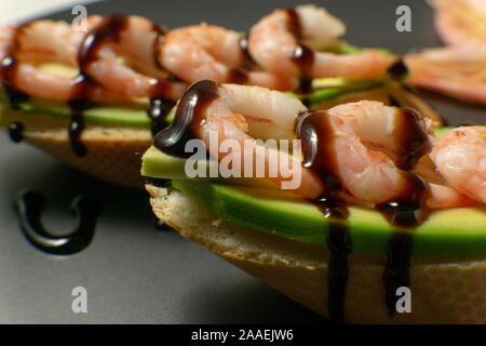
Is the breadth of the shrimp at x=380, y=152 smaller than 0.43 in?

Nope

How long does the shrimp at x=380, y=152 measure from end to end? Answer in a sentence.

Judging from the image, the shrimp at x=380, y=152 is about 1.8 in long.

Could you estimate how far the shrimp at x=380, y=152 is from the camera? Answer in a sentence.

The shrimp at x=380, y=152 sits 9.1 in from the camera.

